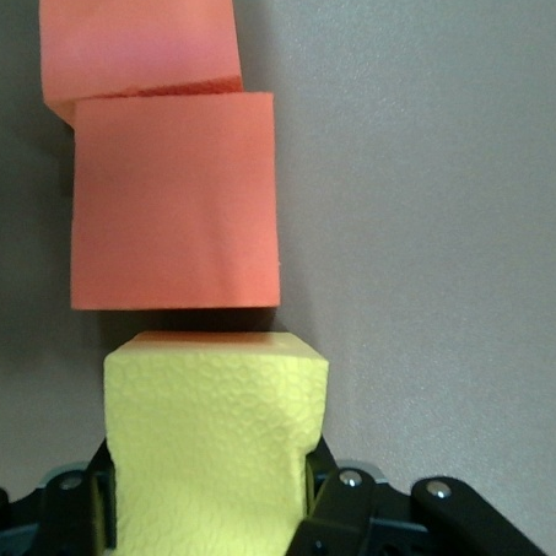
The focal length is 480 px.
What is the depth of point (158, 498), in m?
0.121
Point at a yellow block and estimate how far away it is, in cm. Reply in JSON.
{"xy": [215, 414], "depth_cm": 12.3}
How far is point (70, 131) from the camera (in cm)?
19.9
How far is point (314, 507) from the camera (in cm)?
10.5
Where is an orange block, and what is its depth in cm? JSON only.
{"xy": [174, 221], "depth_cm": 13.3}
